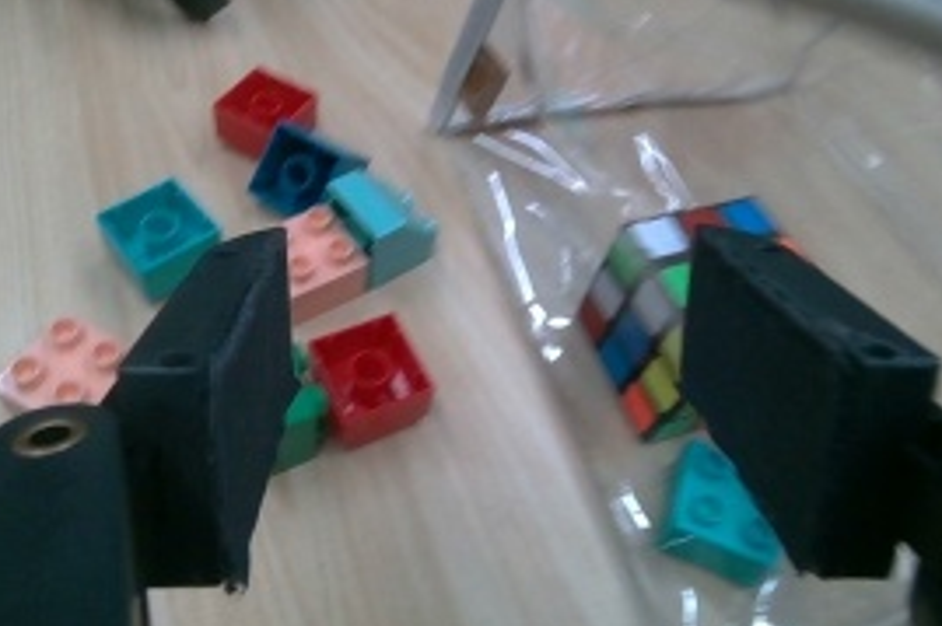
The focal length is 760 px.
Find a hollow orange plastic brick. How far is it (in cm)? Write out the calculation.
Position in the image: (327, 257)
Edges: (323, 207), (330, 308)
Size in the image = √((330 - 323)² + (308 - 207)²) = 101 px
True size ≈ 3.7 cm
Depth = focal length × true size / size in the image = 760 × 3.7 / 101 = 27.8 cm
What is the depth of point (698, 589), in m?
0.23
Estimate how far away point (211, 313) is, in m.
0.08
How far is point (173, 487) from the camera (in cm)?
6.9
